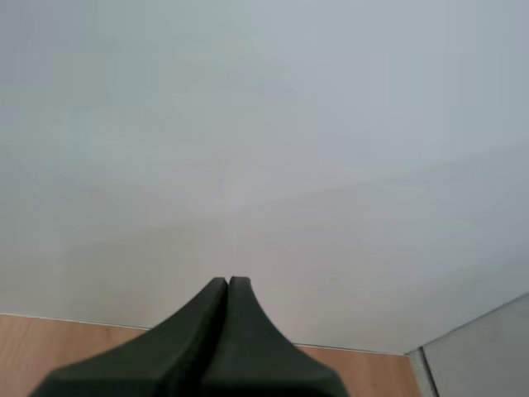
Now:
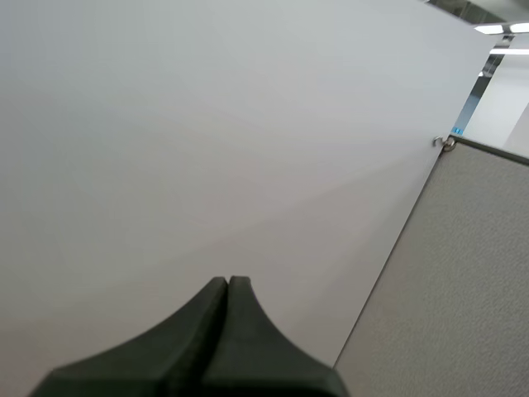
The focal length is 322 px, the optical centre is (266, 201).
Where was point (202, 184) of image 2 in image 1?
[447, 58]
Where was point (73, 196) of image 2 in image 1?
[165, 47]
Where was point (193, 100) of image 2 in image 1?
out of view
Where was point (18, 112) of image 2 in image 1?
out of view
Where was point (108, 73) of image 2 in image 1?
out of view
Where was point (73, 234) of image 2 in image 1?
[161, 129]
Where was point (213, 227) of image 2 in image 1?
[417, 148]
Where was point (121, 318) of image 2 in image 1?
[217, 254]
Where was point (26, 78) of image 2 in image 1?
out of view
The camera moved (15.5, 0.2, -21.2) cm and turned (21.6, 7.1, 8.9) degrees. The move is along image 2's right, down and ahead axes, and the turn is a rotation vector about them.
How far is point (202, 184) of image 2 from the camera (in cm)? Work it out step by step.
Same point in image 1: (447, 58)
Lens distortion: small
With the camera's turn undone = (447, 58) rotated by (-21.6, -7.1, -8.9) degrees = (372, 172)
Parallax in x = 372 - 202 = 170 px
Pixels from centre = 372 - 266 = 106 px
Depth = (focal length × move right - pixels from centre × move ahead) / parallax = (322 × 15.5 - 106 × (-21.2)) / 170 = (4991 - (-2247.2)) / 170 = 7238.2 / 170 = 42.6 cm
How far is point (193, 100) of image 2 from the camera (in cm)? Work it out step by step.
Same point in image 1: out of view, so can't triangulate
Depth ≈ 37.3 cm
